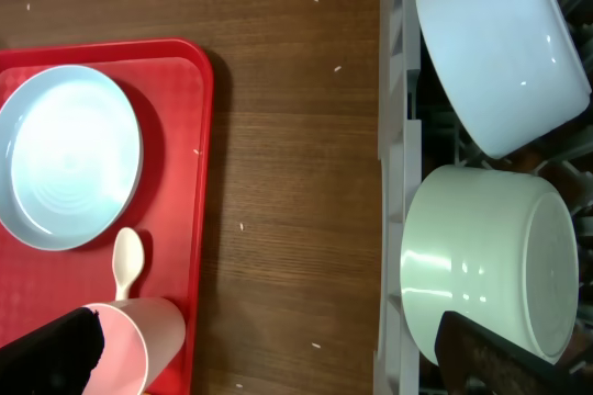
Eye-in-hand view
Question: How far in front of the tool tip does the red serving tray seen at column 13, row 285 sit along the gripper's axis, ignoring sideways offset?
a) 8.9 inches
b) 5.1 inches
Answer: a

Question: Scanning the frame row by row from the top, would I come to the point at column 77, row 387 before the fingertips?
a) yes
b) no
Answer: b

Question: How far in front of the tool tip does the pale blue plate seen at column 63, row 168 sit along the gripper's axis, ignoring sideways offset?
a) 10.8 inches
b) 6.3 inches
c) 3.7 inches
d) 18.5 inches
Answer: a

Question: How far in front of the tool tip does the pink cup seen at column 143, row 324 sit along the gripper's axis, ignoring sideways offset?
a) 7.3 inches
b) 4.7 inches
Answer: b

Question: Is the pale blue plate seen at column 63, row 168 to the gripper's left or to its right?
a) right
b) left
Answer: b

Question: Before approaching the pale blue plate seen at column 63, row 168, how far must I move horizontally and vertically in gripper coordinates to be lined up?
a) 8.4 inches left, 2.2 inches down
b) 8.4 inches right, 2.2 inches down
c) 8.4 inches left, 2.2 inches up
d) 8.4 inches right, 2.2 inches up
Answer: a

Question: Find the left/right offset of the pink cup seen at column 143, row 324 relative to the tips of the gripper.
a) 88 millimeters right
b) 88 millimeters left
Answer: b

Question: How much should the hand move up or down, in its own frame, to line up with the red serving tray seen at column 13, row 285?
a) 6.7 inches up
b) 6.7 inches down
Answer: b

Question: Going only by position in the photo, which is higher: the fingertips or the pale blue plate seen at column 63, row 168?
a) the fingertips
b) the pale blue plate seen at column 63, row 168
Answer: b

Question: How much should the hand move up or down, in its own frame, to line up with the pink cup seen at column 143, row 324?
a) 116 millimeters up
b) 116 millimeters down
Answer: b

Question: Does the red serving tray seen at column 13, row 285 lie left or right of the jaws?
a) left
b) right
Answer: a

